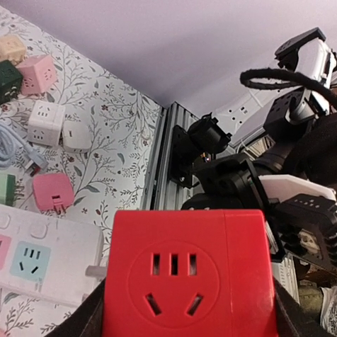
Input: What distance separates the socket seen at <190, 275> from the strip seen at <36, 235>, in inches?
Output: 6.8 in
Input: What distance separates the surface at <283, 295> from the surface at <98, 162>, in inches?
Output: 16.8 in
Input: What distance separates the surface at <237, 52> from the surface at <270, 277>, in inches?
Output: 26.4 in
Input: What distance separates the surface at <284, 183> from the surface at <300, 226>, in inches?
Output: 1.7 in
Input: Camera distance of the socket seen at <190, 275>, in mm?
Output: 79 mm
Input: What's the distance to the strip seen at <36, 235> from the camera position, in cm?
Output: 19.3 cm
